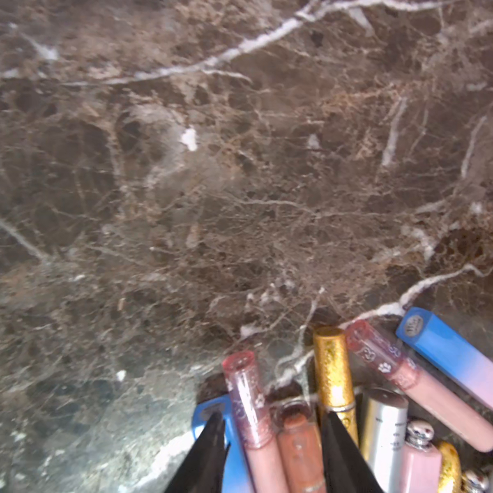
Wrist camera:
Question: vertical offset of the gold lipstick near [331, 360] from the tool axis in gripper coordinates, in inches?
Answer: Down: 1.0 inches.

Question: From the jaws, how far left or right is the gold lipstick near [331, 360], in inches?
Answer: Right: 1.2 inches.

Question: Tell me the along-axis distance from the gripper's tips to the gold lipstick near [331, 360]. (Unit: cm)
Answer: ~4.3 centimeters.

